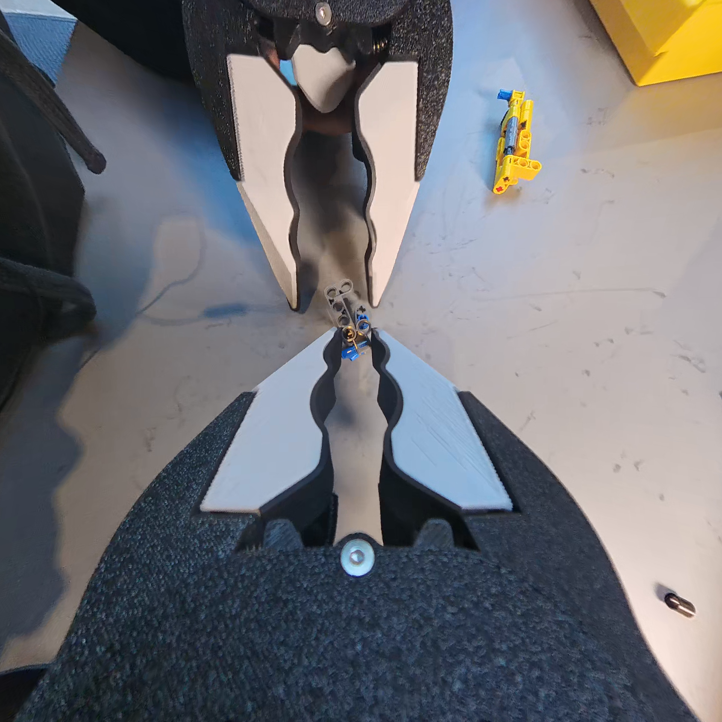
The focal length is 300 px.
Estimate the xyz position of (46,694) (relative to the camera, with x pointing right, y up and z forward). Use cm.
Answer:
(-4.2, -4.5, 4.1)

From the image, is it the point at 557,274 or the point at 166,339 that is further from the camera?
the point at 557,274

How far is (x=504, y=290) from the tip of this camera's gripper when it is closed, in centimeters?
10.1

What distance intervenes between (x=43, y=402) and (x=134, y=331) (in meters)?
0.057

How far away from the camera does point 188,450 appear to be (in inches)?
2.95

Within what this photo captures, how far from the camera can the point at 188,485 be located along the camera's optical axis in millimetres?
67

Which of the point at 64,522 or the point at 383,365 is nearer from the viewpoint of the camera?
the point at 383,365

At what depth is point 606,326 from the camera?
18.7cm

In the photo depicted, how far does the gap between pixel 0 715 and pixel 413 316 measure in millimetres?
251

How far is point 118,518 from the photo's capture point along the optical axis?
0.152 meters

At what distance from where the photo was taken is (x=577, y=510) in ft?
0.206

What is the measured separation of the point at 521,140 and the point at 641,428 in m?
0.192

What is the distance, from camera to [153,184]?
0.193 metres

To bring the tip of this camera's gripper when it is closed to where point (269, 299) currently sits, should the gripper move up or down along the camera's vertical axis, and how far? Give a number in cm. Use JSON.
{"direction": "up", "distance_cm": 2.2}

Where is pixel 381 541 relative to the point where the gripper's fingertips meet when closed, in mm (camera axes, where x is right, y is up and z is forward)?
(11, -107, 3)

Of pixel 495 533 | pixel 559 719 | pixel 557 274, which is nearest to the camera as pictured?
pixel 559 719

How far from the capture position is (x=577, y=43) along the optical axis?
237 mm

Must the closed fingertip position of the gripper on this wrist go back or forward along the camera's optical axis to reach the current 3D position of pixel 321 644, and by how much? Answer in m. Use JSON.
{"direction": "back", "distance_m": 0.111}

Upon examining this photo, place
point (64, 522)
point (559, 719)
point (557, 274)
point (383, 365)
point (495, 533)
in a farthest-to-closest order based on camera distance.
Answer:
point (557, 274) > point (64, 522) > point (383, 365) > point (495, 533) > point (559, 719)

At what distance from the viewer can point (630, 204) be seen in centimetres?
20.7

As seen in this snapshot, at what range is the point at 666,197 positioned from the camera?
210 millimetres

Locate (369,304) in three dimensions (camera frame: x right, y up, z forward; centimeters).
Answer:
(0.5, 3.4, 18.3)

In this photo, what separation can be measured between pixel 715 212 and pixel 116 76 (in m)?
0.424

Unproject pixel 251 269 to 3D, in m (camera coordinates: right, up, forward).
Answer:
(-0.066, 0.056, 0.184)

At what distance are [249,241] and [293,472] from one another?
163 millimetres

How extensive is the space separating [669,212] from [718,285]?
58 mm
